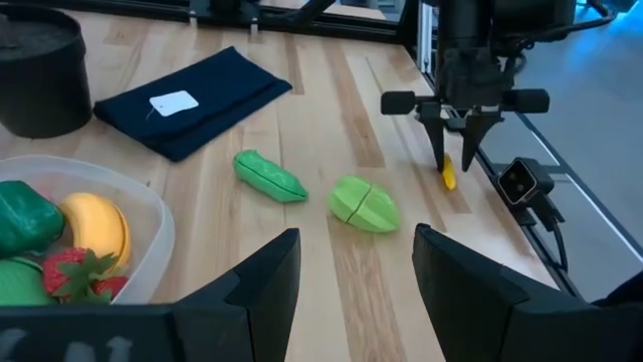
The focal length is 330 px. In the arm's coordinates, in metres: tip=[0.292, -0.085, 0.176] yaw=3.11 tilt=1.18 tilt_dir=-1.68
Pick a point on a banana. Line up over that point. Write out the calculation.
Banana: at (92, 214)
Spot straight below the gripper: below the image
Error right in the image ≈ -0.174 m
Error up in the image ≈ 0.105 m
Image right, in the arm's axes = (cos(yaw), sin(yaw)) = (cos(3.11), sin(3.11)) = (-1.000, 0.032)
Image up, in the arm's axes = (-sin(yaw), cos(yaw)) = (-0.032, -1.000)
Move = error right * image right + error up * image up = -0.174 * (-1.000, 0.032) + 0.105 * (-0.032, -1.000) = (0.171, -0.111) m
Target = tip + move = (0.292, -0.085) + (0.171, -0.111) = (0.463, -0.196) m
Length of the move = sqrt(0.171^2 + (-0.111)^2) = 0.204 m
Lined up already (within 0.02 m)? 0.204 >= 0.02, so no
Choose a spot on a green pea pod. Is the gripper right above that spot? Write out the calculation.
Green pea pod: at (257, 170)
Spot straight below the gripper: below the image
Error right in the image ≈ -0.056 m
Error up in the image ≈ 0.191 m
Image right, in the arm's axes = (cos(yaw), sin(yaw)) = (cos(3.11), sin(3.11)) = (-1.000, 0.032)
Image up, in the arm's axes = (-sin(yaw), cos(yaw)) = (-0.032, -1.000)
Move = error right * image right + error up * image up = -0.056 * (-1.000, 0.032) + 0.191 * (-0.032, -1.000) = (0.050, -0.193) m
Target = tip + move = (0.292, -0.085) + (0.050, -0.193) = (0.342, -0.278) m
Length of the move = sqrt(0.050^2 + (-0.193)^2) = 0.199 m
Lined up (within 0.02 m)? 0.199 >= 0.02, so no
